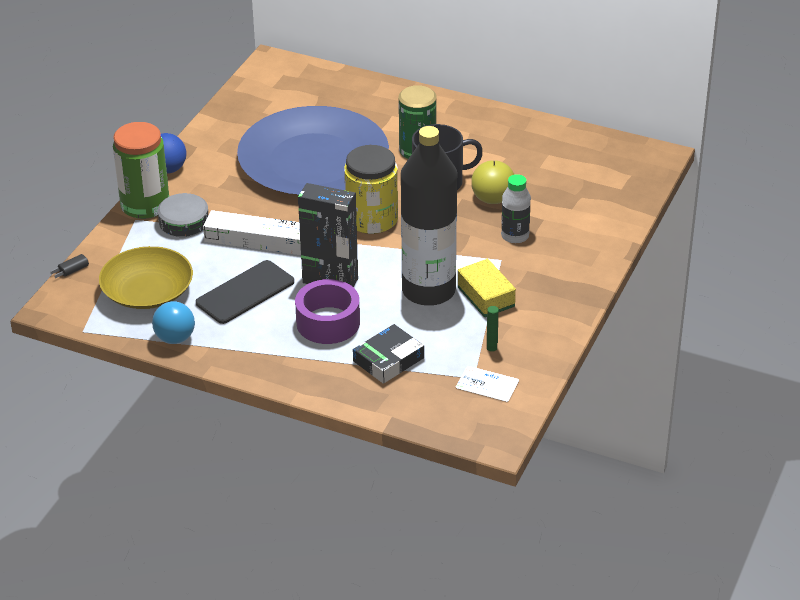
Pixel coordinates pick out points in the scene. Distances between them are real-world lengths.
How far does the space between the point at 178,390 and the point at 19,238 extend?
0.679 m

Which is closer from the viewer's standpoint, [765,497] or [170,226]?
[170,226]

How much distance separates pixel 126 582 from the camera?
373.0 cm

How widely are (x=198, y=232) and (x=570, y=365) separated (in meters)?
0.689

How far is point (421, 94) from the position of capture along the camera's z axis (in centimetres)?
333.7

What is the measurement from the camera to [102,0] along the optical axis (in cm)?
536.3

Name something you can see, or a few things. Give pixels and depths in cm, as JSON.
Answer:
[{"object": "ball", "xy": [173, 322], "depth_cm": 298.2}]

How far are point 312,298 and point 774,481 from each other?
1300 millimetres

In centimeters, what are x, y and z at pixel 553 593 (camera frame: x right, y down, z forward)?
(29.6, 56.6, 370.0)

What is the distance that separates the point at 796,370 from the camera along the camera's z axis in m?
4.176

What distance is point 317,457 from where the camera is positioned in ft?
13.079

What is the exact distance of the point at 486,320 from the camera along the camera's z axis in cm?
306.4

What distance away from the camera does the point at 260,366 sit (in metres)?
2.987

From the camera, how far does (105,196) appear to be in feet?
15.336

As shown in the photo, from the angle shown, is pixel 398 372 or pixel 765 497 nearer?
pixel 398 372

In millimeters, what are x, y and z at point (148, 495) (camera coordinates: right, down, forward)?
(-512, 398, 3908)

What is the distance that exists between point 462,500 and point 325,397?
3.345 ft

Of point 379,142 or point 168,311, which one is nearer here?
point 168,311
